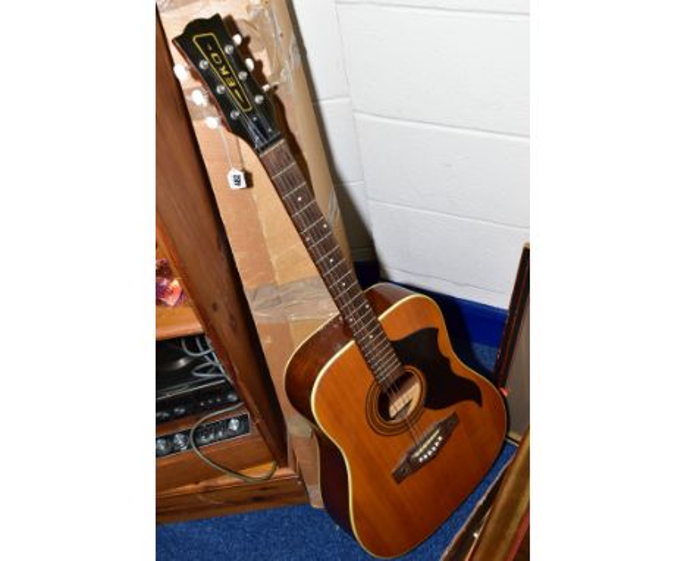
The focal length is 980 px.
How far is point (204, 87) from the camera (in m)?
1.499
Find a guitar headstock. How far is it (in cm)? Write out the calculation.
Position in the image: (229, 81)
Endpoints: (193, 21), (267, 146)
Span in the image = sqrt((267 - 193)^2 + (146 - 21)^2) = 145 px
Actual span ≈ 22.4 cm
Depth = focal length * actual span / span in the image = 980 * 22.4 / 145 = 151.4 cm
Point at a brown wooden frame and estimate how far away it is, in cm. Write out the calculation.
Position in the image: (209, 254)
Endpoints: (156, 25), (279, 461)
Span in the image = sqrt((279 - 156)^2 + (461 - 25)^2) = 453 px
Actual span ≈ 81.6 cm
Depth = focal length * actual span / span in the image = 980 * 81.6 / 453 = 176.5 cm
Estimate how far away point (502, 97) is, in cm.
192.1
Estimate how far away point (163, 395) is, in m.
2.178
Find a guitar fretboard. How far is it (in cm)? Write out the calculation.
Position in the image: (331, 263)
Endpoints: (272, 146), (392, 381)
Span in the image = sqrt((392 - 272)^2 + (381 - 146)^2) = 264 px
Actual span ≈ 47.1 cm
Depth = focal length * actual span / span in the image = 980 * 47.1 / 264 = 174.8 cm
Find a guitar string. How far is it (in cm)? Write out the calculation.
Position in the image: (338, 295)
Endpoints: (273, 151), (417, 442)
Span in the image = sqrt((417 - 273)^2 + (442 - 151)^2) = 325 px
Actual span ≈ 55.7 cm
Depth = focal length * actual span / span in the image = 980 * 55.7 / 325 = 168.0 cm
